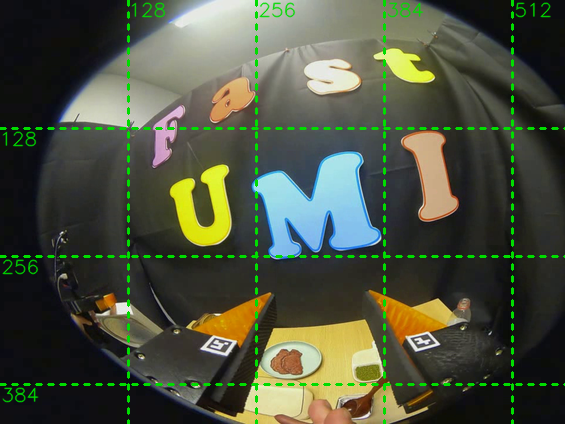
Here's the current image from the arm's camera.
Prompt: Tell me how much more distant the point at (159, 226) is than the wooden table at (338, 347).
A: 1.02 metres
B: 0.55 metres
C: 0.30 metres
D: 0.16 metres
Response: C

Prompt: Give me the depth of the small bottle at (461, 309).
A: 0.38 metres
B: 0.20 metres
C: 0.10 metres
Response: B

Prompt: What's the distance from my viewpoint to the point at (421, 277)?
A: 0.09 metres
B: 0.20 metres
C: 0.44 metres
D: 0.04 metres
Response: C

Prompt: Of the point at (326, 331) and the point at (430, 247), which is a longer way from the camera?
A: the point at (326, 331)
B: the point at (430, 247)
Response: A

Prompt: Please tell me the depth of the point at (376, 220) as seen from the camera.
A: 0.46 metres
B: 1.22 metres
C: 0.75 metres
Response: A

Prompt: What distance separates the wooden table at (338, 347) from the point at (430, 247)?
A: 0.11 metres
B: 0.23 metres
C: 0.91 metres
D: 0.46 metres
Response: D

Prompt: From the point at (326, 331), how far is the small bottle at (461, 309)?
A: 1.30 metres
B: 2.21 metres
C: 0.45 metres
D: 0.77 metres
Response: C

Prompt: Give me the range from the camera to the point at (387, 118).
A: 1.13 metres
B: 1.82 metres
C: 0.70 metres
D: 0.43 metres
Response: D

